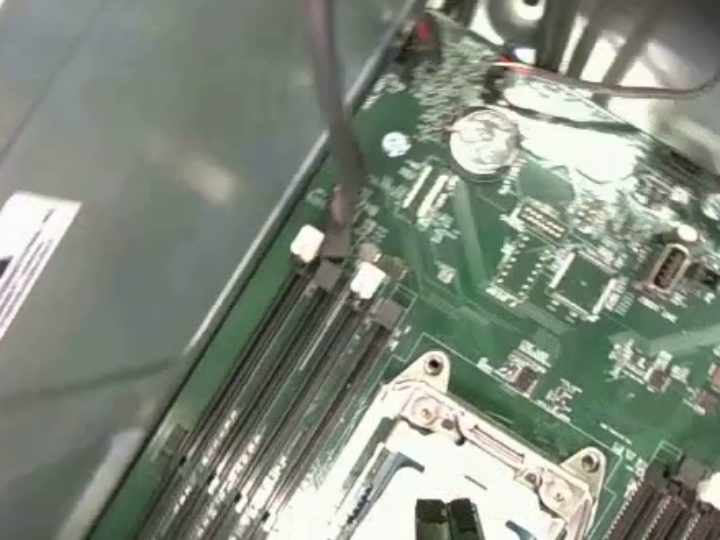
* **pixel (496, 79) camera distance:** 8 in.
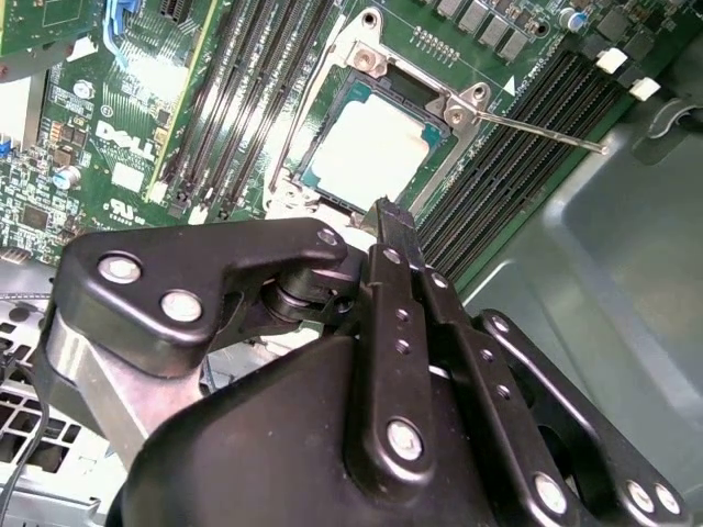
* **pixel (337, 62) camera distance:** 7 in.
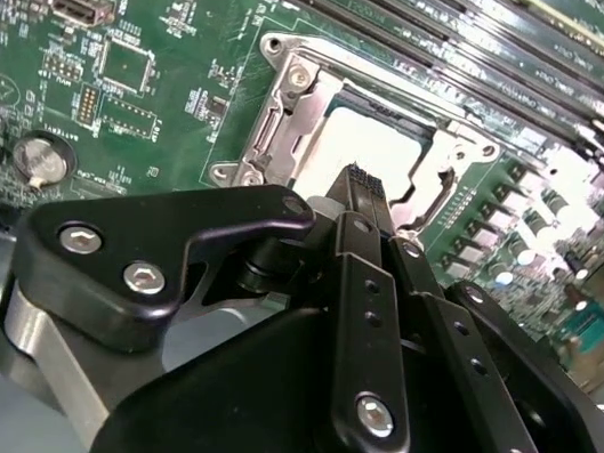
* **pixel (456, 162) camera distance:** 7 in.
